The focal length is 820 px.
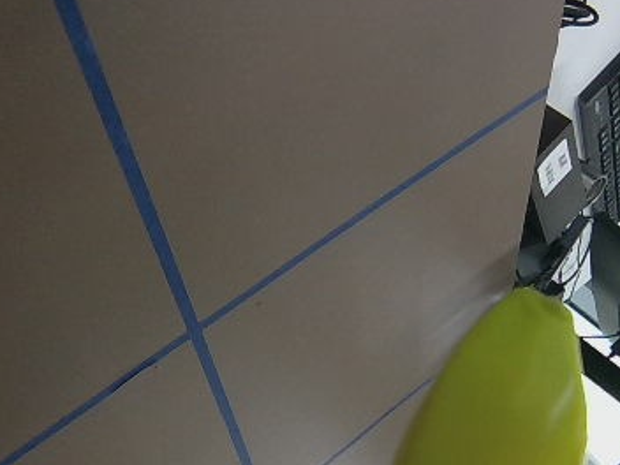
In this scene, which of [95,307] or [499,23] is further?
[499,23]

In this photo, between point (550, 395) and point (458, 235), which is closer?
point (550, 395)

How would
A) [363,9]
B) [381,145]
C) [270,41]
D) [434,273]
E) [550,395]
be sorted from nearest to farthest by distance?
[550,395], [270,41], [363,9], [381,145], [434,273]

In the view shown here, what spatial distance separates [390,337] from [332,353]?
0.09 m

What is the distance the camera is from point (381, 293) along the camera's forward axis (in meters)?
0.79

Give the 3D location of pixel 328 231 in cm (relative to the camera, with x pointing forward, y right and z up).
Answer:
(66.2, 1.5, 0.1)

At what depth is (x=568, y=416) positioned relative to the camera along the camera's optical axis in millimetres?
140

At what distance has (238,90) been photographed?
0.50m

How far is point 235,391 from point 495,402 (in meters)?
0.60

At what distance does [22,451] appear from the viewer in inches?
22.63

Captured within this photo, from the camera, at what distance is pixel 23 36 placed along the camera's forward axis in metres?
0.39

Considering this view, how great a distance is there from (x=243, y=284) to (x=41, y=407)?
169 mm

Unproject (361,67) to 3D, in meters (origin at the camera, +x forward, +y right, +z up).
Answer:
(0.565, 0.036, 0.113)

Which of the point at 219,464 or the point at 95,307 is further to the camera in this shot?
the point at 219,464

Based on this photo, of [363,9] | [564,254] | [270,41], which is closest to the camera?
[270,41]

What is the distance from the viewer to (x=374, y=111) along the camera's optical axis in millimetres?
605

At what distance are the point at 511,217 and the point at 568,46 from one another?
0.23 meters

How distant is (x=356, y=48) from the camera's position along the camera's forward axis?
550 millimetres

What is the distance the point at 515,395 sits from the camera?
136 mm

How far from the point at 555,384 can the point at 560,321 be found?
0.048 feet

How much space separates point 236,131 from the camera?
1.713 ft

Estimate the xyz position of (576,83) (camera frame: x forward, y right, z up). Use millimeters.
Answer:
(1027, 335, 187)

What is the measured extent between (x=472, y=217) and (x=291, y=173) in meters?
0.29
